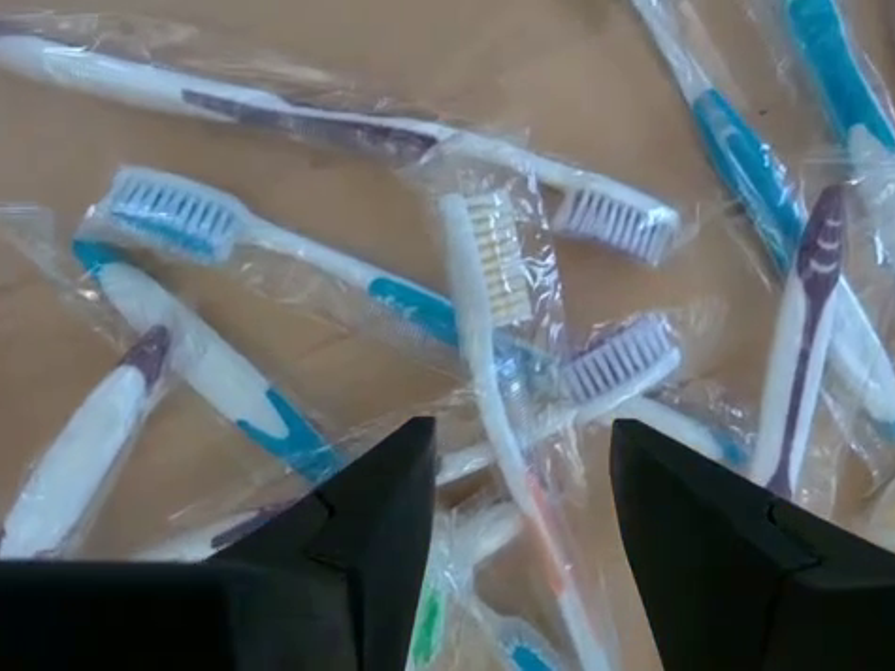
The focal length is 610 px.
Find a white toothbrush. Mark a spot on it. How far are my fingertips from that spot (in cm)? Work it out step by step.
Where the fingertips would meet: pixel (521, 444), depth ≈ 11.0 cm
White toothbrush: pixel (809, 294), depth ≈ 15.6 cm
Ahead = object depth - fingertip depth = 15.6 - 11.0 = 4.6 cm
Right of the fingertips ≈ 7.9 cm
Down from the fingertips ≈ -3.0 cm
Total distance = sqrt(ahead^2 + right^2 + down^2) = sqrt(4.6^2 + 7.9^2 + (-3.0)^2) = 9.6 cm
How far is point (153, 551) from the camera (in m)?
0.164
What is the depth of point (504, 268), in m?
0.134
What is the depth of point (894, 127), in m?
0.162
